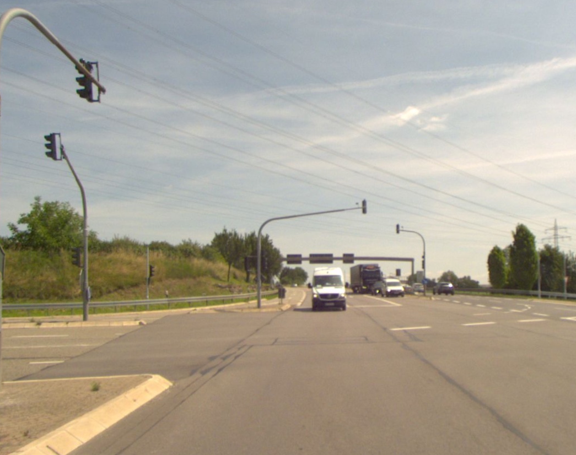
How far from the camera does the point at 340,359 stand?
34.1ft

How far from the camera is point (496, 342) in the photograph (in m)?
12.5

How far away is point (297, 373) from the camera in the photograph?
30.1 feet

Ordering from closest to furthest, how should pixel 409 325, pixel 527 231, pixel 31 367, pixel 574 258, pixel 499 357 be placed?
pixel 499 357 → pixel 31 367 → pixel 409 325 → pixel 574 258 → pixel 527 231

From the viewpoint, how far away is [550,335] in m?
13.9

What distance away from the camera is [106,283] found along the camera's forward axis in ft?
127

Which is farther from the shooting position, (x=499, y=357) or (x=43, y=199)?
(x=43, y=199)

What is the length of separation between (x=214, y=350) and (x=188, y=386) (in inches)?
187

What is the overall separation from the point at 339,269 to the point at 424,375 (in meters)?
22.7

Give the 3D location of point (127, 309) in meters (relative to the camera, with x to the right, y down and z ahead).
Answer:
(-10.95, 5.80, 35.28)

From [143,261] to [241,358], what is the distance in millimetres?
33488

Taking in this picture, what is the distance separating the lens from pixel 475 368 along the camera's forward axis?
8.85 metres

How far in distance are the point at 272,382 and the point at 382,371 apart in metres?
2.11

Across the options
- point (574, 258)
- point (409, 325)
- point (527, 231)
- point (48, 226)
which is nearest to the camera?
point (409, 325)

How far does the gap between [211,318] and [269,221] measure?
792 centimetres

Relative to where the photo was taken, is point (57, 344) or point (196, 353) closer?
point (196, 353)

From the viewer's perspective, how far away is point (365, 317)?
23252 mm

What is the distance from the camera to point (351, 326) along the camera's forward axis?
61.7 feet

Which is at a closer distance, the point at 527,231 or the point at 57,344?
the point at 57,344

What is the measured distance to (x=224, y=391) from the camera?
7.73m

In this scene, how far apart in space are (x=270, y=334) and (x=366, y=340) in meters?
4.23

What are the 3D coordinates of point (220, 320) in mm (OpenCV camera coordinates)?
(-3137, 4505, 24153)

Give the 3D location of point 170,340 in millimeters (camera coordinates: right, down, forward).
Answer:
(-3624, 3582, 15759)
